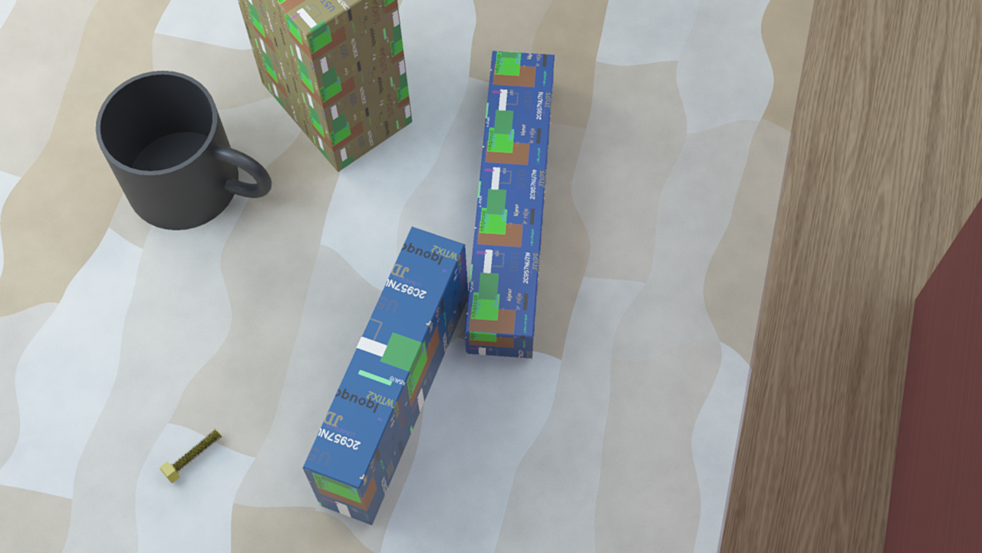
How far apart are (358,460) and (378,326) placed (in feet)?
0.282

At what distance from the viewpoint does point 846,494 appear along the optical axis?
1519 mm

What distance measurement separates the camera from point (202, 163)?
3.015 ft

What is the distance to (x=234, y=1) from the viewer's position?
3.471ft

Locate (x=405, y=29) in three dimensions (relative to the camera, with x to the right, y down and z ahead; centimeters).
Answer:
(-6.4, -18.5, 104.5)

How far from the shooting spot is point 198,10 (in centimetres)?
105.5

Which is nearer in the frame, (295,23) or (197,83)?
(295,23)

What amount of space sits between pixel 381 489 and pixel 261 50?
0.316 metres

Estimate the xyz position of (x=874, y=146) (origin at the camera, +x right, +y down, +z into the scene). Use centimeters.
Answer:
(46.9, -15.9, 170.1)

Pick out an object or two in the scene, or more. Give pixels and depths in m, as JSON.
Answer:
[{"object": "bolt", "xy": [189, 457], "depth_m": 0.898}, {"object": "box", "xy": [510, 206], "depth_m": 0.938}]

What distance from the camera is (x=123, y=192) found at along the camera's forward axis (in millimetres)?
965

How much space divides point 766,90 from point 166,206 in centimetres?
43.7

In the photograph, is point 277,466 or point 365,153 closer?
point 277,466

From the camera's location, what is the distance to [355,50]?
2.915 feet

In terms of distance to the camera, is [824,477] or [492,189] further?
[824,477]

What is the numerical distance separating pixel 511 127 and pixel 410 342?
0.195 meters

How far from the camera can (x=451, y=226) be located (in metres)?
0.975

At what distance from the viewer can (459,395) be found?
0.923m
